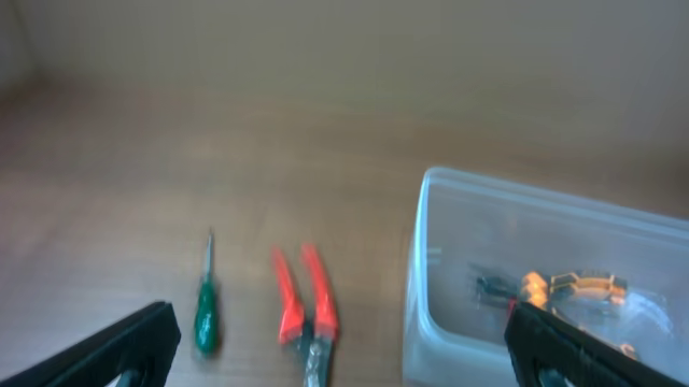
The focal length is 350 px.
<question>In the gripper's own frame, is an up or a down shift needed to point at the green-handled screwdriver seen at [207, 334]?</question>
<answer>down</answer>
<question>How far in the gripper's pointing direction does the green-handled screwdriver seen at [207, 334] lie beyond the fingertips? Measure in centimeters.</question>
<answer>13.7 cm</answer>
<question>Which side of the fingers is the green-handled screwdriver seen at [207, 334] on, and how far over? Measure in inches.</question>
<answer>4.5 in to the left</answer>
